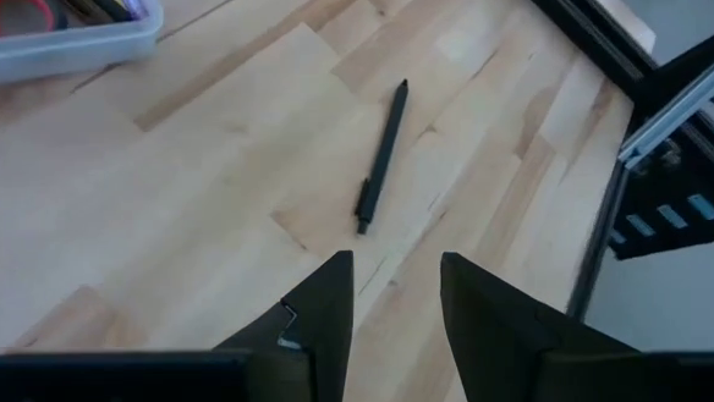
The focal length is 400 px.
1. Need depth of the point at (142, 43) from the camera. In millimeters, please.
Looks like 235 mm.
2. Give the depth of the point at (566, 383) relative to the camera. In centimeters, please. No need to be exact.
About 5 cm from the camera.
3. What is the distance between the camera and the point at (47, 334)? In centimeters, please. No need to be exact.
I'd estimate 19 cm.
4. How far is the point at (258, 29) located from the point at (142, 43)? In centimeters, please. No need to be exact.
It's about 9 cm.
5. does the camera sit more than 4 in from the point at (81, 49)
Yes.
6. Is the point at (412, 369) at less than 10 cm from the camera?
No.
